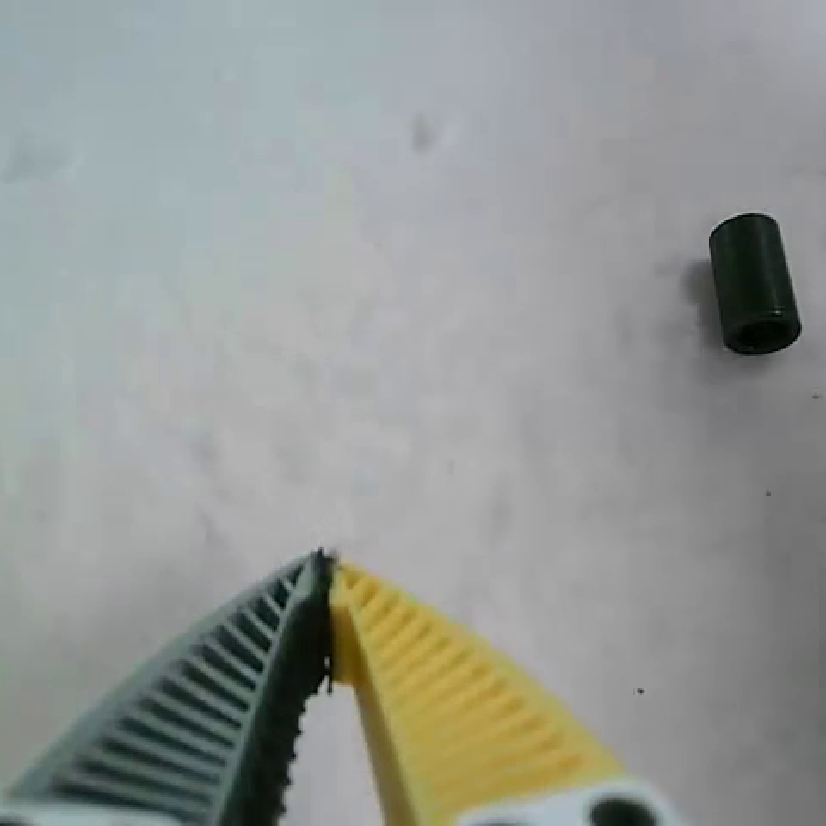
Input: what length is the black cylindrical sleeve
Reply in plain English.
Output: Around 3.9cm long.
